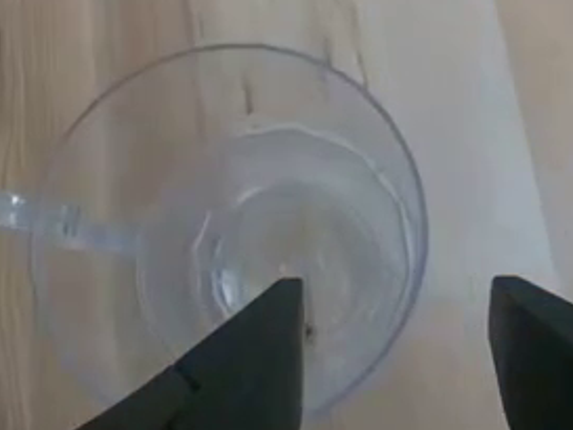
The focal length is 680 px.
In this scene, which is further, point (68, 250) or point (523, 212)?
point (68, 250)

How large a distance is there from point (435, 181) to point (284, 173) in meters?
0.046

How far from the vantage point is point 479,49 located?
8.13 inches

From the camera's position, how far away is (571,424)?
76 millimetres

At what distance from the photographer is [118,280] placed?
0.213m

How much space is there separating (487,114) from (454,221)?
0.035 m

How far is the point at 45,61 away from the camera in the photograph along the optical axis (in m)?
0.232

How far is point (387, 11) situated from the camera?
21.4 cm

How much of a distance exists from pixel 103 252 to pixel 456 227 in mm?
108

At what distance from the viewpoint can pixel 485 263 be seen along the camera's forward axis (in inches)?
7.65

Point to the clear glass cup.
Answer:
(229, 229)

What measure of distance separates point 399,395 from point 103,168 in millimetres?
115

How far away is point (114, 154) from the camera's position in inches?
8.71

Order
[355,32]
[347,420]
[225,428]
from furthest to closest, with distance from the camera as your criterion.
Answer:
[355,32]
[347,420]
[225,428]

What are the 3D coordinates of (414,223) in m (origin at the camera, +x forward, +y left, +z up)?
(0.200, -0.038, -0.002)

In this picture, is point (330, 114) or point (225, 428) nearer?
point (225, 428)

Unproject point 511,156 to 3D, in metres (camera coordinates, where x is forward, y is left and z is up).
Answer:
(0.199, -0.067, 0.018)

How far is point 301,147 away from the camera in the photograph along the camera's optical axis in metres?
0.211
